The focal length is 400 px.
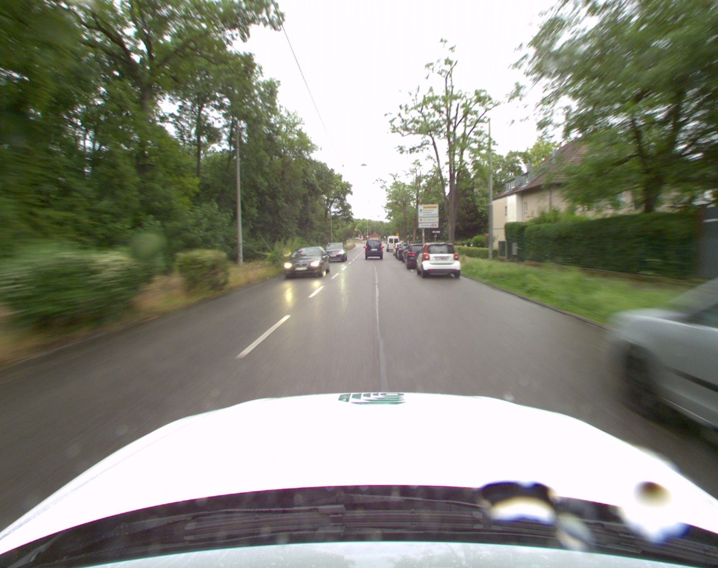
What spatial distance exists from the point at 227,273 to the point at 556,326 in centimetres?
1051

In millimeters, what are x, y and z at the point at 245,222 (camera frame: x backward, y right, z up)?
(-36885, -10491, 5649)

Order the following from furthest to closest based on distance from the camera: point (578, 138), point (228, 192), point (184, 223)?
point (228, 192), point (184, 223), point (578, 138)

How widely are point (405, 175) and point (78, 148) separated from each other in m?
40.2

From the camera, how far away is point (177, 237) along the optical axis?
23.1 meters

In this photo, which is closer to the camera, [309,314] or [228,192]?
[309,314]

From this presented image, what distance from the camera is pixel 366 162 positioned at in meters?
28.4

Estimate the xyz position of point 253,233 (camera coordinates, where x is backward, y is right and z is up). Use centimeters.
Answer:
(-3988, -1046, 496)

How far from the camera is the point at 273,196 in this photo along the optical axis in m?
40.6

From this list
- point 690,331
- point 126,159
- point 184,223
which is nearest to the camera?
point 690,331

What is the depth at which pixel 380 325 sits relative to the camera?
24.5ft

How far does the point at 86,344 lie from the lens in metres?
7.54

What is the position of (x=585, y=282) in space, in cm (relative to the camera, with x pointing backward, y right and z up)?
(-934, 528, 4)

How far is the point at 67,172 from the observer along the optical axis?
17.8 metres

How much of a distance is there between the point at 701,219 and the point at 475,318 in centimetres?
728

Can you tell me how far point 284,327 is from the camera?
7500 mm

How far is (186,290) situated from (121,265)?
4.03 meters

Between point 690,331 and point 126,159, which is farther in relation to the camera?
point 126,159

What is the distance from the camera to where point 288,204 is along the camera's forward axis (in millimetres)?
46338

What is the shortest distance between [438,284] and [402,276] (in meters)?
3.38

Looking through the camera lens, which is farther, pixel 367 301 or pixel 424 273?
pixel 424 273

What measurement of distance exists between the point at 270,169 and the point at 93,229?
23309 millimetres

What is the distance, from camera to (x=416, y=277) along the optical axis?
16983mm
